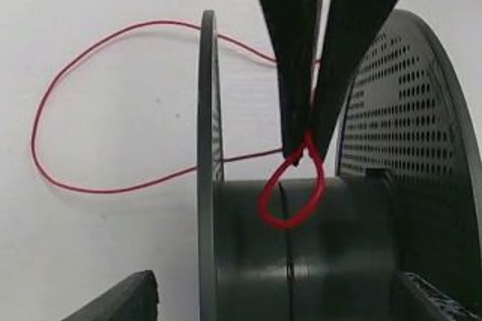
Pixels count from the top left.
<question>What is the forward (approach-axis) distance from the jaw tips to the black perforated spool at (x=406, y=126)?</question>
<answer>In the gripper's forward direction, the gap from the tips to the black perforated spool at (x=406, y=126) measures 7 centimeters.</answer>
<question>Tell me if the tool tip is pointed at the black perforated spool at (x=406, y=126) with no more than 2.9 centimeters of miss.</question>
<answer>no</answer>
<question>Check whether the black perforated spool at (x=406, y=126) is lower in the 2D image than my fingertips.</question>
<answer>No.</answer>
